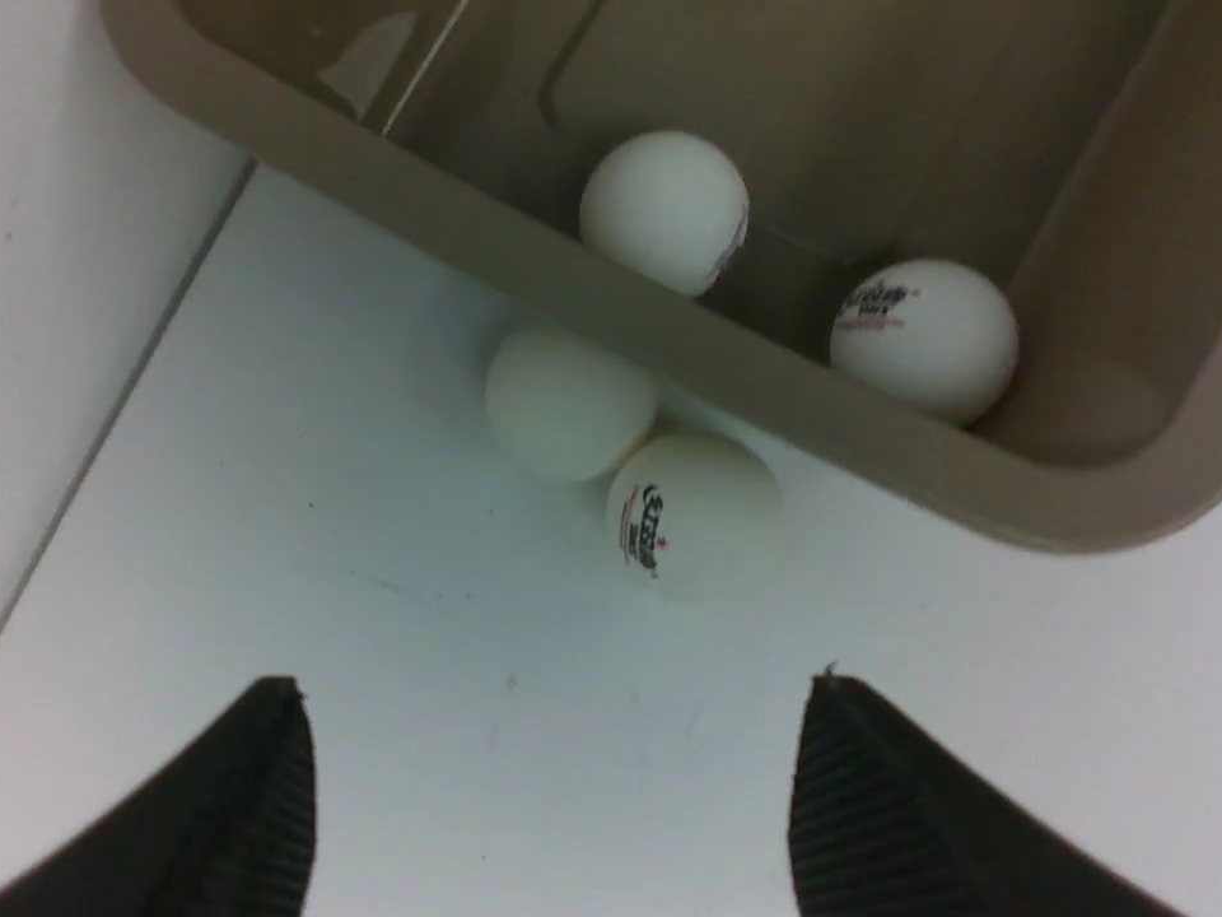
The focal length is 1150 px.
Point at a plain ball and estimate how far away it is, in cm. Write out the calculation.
Position in the image: (565, 403)
Edge pixels: (488, 370), (637, 445)
Apparent span = sqrt((637 - 488)^2 + (445 - 370)^2) = 167 px
Physical span: about 3.8 cm
Depth = focal length * physical span / apparent span = 1150 * 3.8 / 167 = 26.2 cm
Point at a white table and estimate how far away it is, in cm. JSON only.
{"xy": [341, 599], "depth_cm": 28.2}
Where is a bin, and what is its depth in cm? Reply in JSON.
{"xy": [418, 212], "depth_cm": 20.7}
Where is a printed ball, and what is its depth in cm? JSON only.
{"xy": [696, 508], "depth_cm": 24.5}
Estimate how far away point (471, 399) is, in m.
0.290
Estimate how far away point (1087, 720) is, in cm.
26.5
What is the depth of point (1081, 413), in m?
0.211
